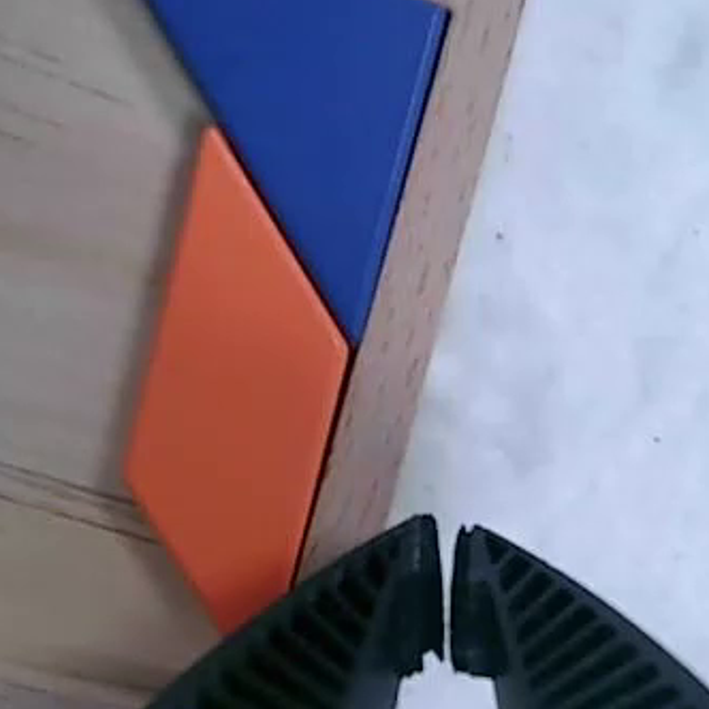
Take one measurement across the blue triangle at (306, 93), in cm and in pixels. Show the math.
Physical size ≈ 3.5 cm
Edges: (228, 140), (445, 12)
Apparent size = √((445 - 228)² + (140 - 12)²) = 252 px
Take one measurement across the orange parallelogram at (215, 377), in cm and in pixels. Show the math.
Physical size ≈ 2.6 cm
Edges: (150, 362), (335, 406)
Apparent size = √((335 - 150)² + (406 - 362)²) = 190 px
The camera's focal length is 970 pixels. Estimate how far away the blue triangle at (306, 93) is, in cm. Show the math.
Depth = focal length × physical size / apparent size = 970 × 3.5 / 252 = 13.5 cm
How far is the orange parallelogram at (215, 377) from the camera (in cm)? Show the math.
Depth = focal length × physical size / apparent size = 970 × 2.6 / 190 = 13.3 cm
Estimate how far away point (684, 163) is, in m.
0.145
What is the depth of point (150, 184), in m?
0.137
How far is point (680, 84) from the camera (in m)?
0.146
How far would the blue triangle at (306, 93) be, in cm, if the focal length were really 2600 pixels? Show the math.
Depth = focal length × physical size / apparent size = 2600 × 3.5 / 252 = 36.1 cm
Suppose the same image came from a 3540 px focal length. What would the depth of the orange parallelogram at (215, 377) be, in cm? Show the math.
Depth = focal length × physical size / apparent size = 3540 × 2.6 / 190 = 48.4 cm
